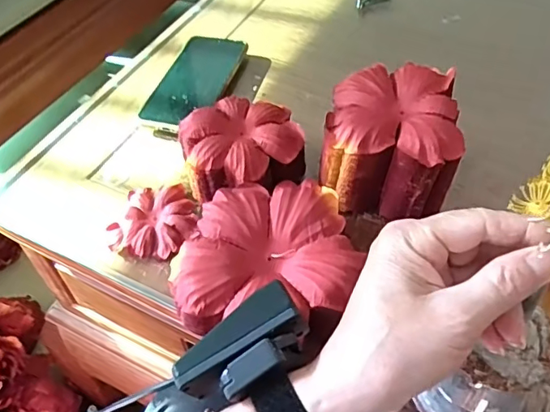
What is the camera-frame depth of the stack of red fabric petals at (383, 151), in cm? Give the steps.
Opposite edges: (385, 67), (386, 220)
Real size across the view ≈ 13.0 cm
Size in pixels = √((386 − 385)² + (220 − 67)²) = 153 px
Focal length ≈ 530 px
Distance from the camera = focal length × real size ÷ size in pixels = 530 × 13.0 ÷ 153 = 45.0 cm
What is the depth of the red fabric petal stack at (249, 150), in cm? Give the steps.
Opposite edges: (178, 139), (304, 139)
Real size across the view ≈ 11.3 cm
Size in pixels = 304 − 178 = 126 px
Distance from the camera = focal length × real size ÷ size in pixels = 530 × 11.3 ÷ 126 = 47.5 cm
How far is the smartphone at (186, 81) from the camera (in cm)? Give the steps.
Opposite edges: (139, 117), (246, 43)
Real size across the view ≈ 14.2 cm
Size in pixels = √((246 − 139)² + (117 − 43)²) = 130 px
Distance from the camera = focal length × real size ÷ size in pixels = 530 × 14.2 ÷ 130 = 57.9 cm
